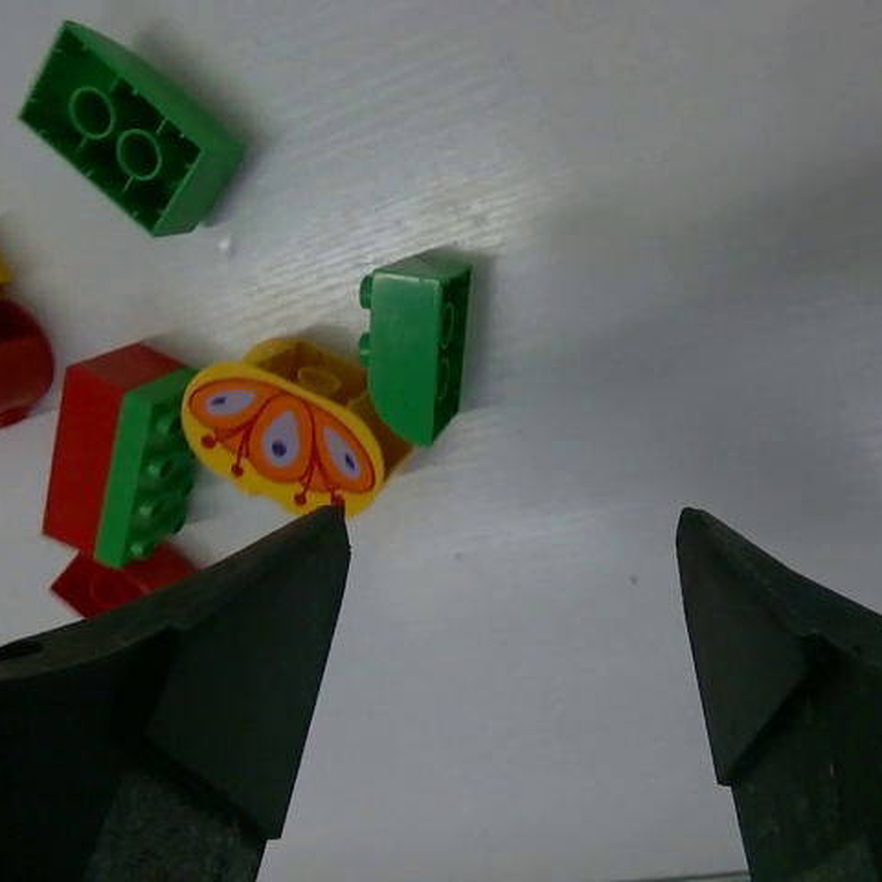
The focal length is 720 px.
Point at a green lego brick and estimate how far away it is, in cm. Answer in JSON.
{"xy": [147, 146], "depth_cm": 19.9}
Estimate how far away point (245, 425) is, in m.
0.207
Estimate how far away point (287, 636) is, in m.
0.115
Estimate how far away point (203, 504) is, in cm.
25.7
